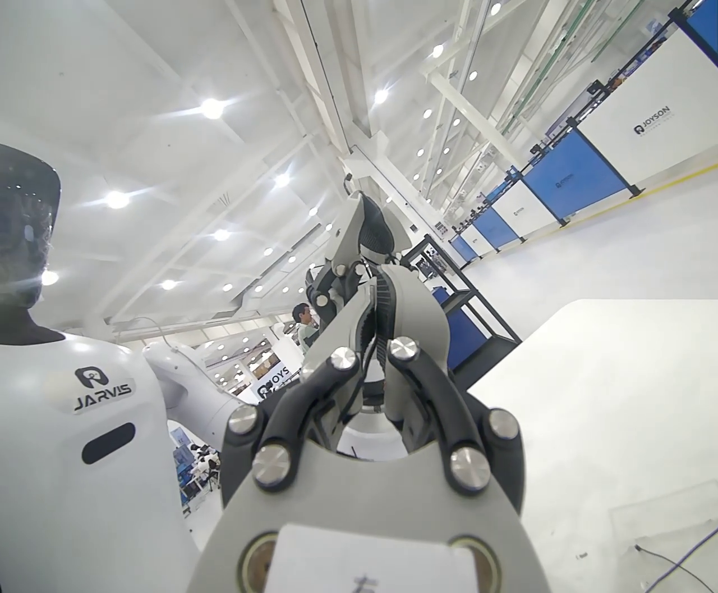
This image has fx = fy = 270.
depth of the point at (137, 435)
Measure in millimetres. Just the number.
315
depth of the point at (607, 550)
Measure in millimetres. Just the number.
225
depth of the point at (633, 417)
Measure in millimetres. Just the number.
322
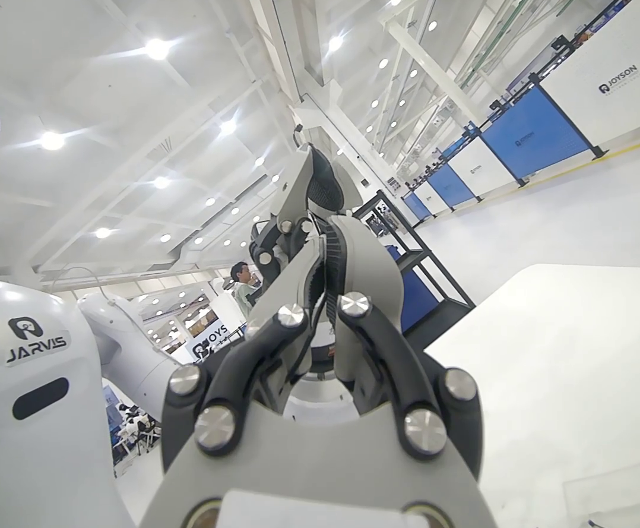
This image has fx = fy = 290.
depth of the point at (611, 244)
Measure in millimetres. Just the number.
1804
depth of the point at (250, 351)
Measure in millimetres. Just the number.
78
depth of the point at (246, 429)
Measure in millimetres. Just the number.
64
